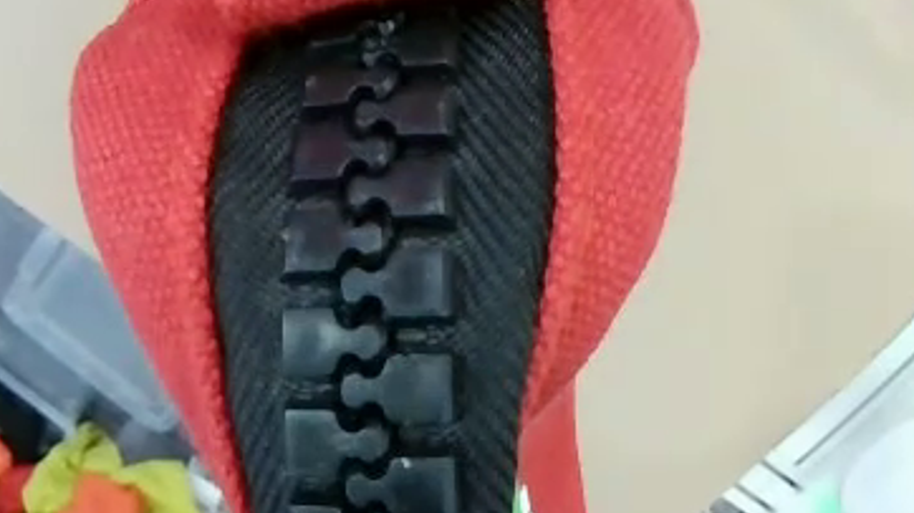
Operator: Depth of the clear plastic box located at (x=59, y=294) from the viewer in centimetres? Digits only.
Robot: 159.2
